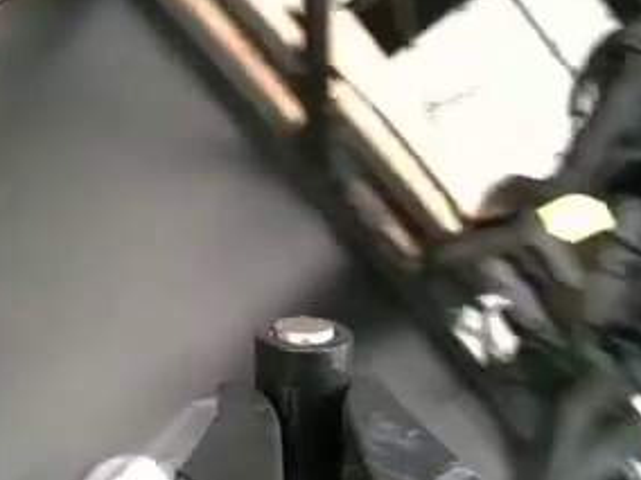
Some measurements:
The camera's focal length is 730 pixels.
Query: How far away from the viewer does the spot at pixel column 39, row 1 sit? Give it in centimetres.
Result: About 47.8 centimetres.
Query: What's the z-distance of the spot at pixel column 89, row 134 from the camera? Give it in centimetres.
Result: About 46.4 centimetres.
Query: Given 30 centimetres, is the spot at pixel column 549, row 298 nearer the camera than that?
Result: No.
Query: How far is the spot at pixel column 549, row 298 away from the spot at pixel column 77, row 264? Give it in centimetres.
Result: About 26.1 centimetres.
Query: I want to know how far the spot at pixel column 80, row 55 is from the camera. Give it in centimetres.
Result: About 48.2 centimetres.
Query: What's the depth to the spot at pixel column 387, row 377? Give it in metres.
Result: About 0.549 metres.
